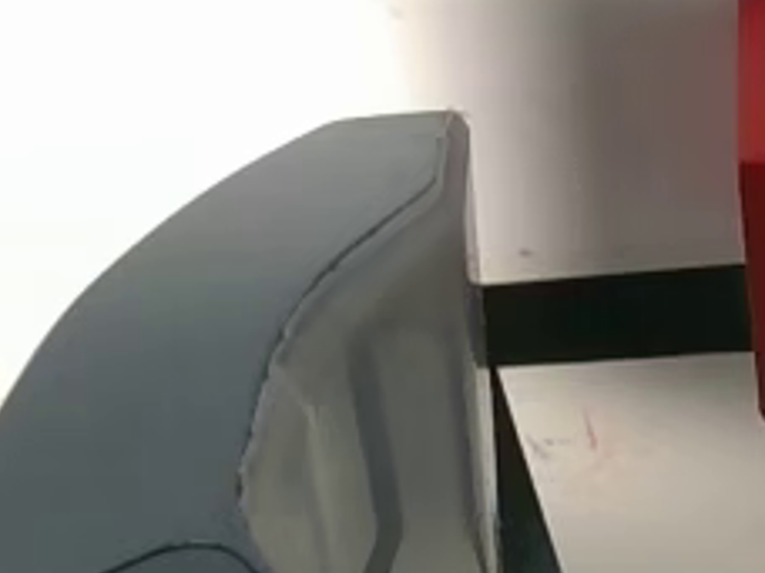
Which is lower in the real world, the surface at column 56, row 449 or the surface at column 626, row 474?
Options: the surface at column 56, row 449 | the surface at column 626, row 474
the surface at column 626, row 474
